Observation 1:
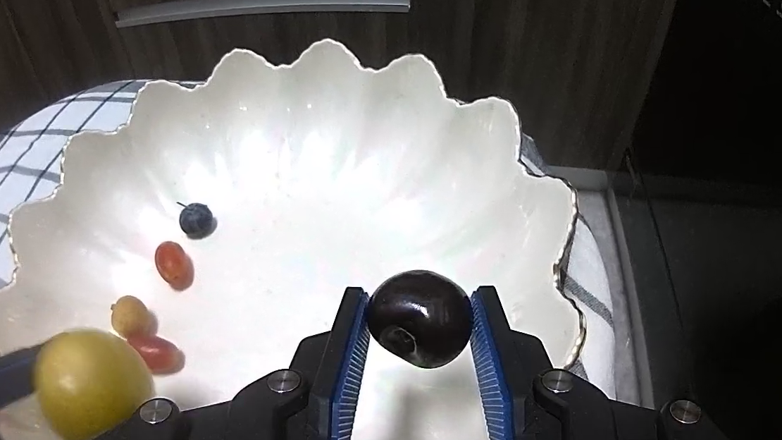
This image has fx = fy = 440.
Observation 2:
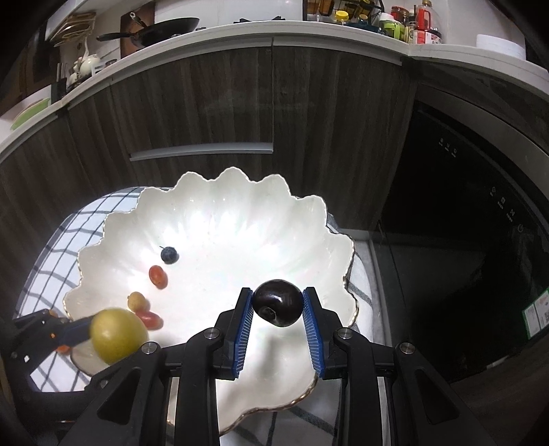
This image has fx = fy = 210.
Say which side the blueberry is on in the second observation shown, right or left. left
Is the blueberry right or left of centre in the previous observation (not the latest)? left
